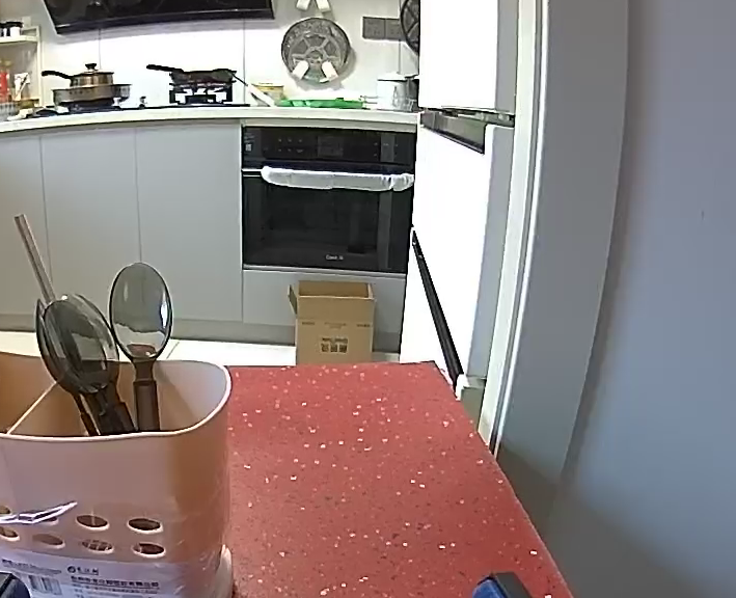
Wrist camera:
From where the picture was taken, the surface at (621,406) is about 52.4 centimetres away.
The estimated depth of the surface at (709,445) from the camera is 53.4 centimetres.
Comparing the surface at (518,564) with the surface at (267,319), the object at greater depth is the surface at (267,319).
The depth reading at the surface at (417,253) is 134.6 centimetres.
